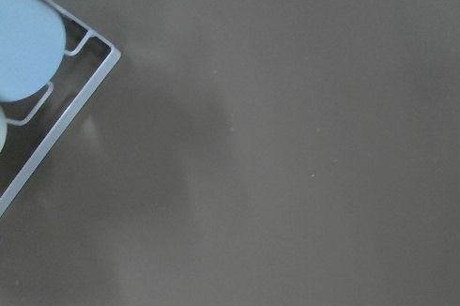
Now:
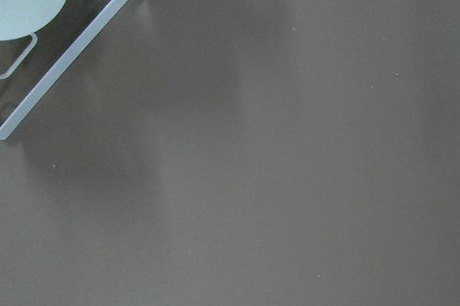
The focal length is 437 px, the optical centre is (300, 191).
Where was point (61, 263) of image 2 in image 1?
out of view
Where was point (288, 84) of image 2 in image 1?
[232, 182]
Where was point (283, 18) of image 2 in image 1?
[220, 119]
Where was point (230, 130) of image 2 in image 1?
[181, 231]
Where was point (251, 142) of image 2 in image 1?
[202, 240]
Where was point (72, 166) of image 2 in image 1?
[34, 283]
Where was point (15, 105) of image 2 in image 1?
out of view
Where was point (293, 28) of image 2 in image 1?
[231, 128]
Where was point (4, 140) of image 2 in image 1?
out of view
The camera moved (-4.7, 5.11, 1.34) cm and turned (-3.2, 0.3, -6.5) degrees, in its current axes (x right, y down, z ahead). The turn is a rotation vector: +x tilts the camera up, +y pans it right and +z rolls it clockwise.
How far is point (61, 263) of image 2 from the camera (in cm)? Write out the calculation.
In image 1: out of view, so can't triangulate
Depth by eye ≈ 35.3 cm
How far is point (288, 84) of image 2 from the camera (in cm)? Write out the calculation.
In image 1: (232, 182)
Lens distortion: small
With the camera's turn undone = (232, 182) rotated by (3.2, -0.3, 6.5) degrees = (232, 150)
Disparity in y = 150 - 84 = 66 px
Pixels from centre = 150 - 191 = -41 px
Depth = (focal length * move down - pixels from centre * move ahead) / disparity = (437 * 5.11 - (-41) * 1.34) / 66 = (2233.07 - (-54.94)) / 66 = 2288.01 / 66 = 34.7 cm
